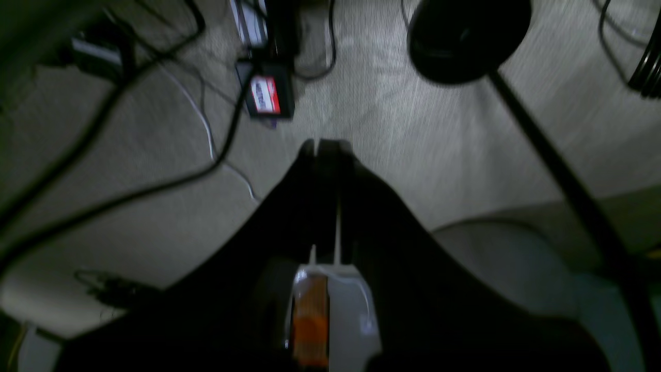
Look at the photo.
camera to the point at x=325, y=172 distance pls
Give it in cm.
9.6
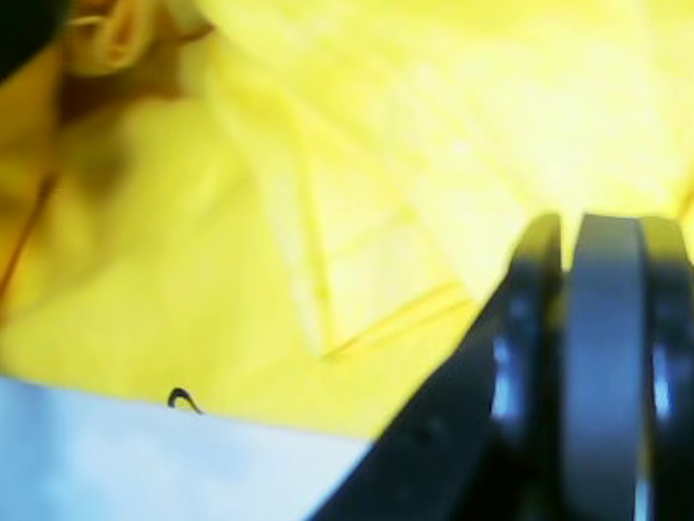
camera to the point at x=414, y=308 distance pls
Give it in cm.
24.0
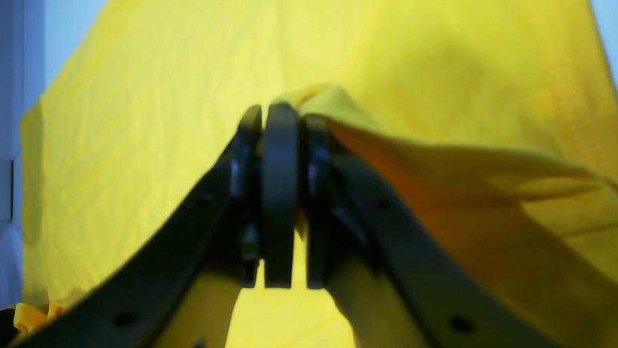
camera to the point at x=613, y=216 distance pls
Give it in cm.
12.8
